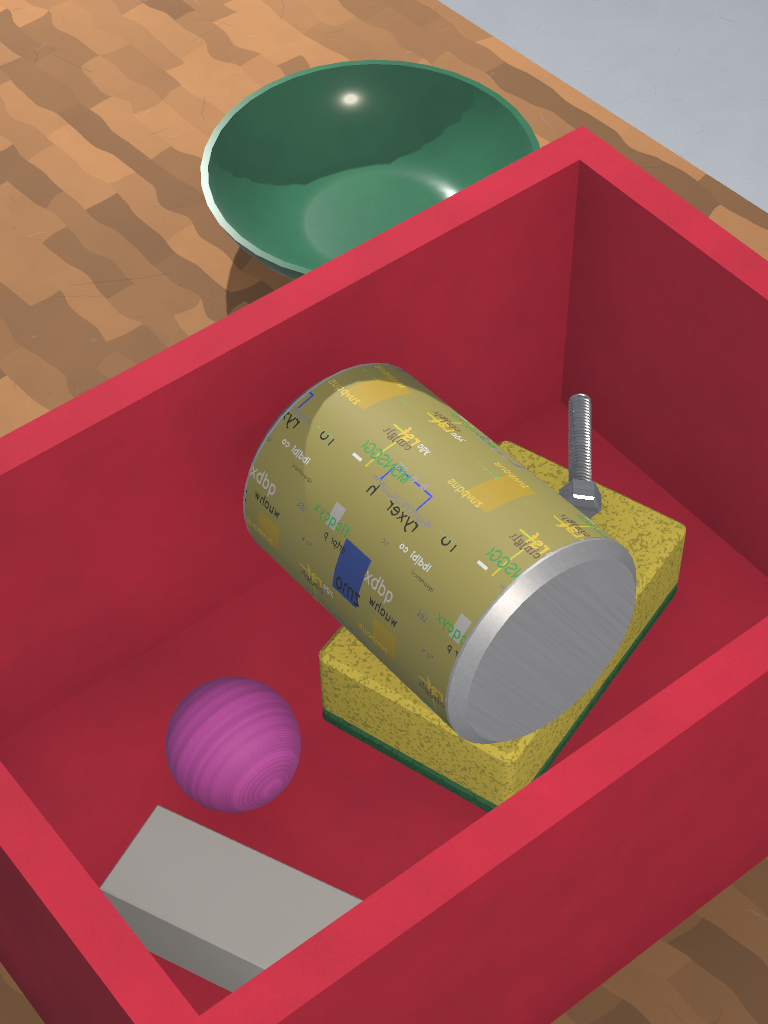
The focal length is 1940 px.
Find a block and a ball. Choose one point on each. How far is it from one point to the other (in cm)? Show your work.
Block: at (216, 900), depth ~ 57.0 cm
Ball: at (233, 744), depth ~ 59.2 cm
Difference across the image ~ 4.3 cm
Depth difference = 59.2 - 57.0 = 2.2 cm
Straight-line distance = sqrt(difference across the image**2 + depth difference**2) = sqrt(4.3**2 + 2.2**2) = 4.8 cm
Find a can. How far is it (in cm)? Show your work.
Pixel: (439, 552)
Edge pixels: (287, 408), (590, 685)
Size in the image = sqrt((590 - 287)**2 + (685 - 408)**2) = 411 px
Real size ~ 12.6 cm
Depth = focal length * real size / size in the image = 1940 * 12.6 / 411 = 59.5 cm
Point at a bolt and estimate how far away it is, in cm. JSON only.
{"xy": [580, 459], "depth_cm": 65.5}
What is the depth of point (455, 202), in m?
0.634
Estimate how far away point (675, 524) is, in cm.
64.9
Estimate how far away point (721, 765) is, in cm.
53.4
